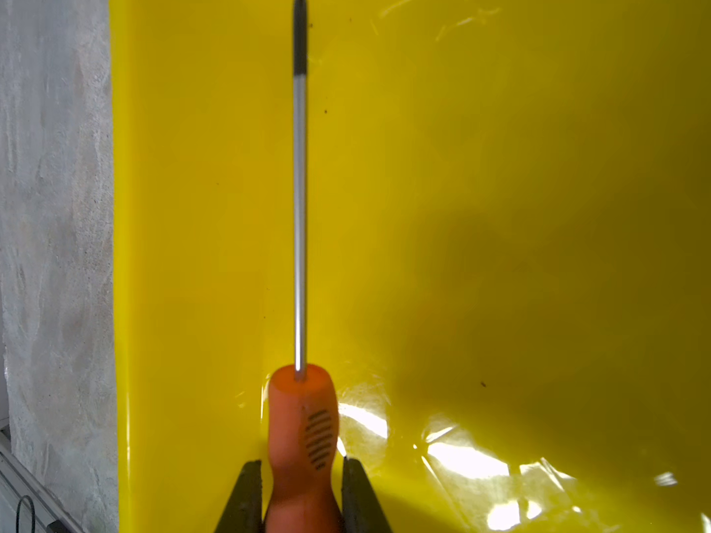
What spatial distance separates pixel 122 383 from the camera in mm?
107

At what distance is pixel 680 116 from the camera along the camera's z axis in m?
0.103

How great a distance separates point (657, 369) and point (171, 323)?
0.502ft

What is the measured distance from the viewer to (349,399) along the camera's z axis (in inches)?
5.88

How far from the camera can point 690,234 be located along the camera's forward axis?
0.337 ft

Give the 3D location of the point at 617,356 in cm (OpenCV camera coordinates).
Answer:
(7.6, 2.5, 11.0)

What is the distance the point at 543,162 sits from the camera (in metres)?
0.116

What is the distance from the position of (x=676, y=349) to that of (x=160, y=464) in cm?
17.1

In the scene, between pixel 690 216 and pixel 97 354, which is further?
pixel 97 354

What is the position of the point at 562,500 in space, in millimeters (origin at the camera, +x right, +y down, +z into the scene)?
(68, 73, 118)

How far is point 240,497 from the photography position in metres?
0.071

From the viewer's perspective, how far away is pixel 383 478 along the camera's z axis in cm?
14.7

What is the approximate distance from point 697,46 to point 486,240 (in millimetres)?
63

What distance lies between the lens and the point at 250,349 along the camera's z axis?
149mm

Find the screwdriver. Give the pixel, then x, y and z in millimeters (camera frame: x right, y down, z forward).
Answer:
[301, 428], at (-12, 34, 72)

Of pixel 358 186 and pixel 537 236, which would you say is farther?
pixel 358 186

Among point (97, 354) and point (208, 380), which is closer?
point (208, 380)

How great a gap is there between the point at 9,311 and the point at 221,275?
0.464 meters
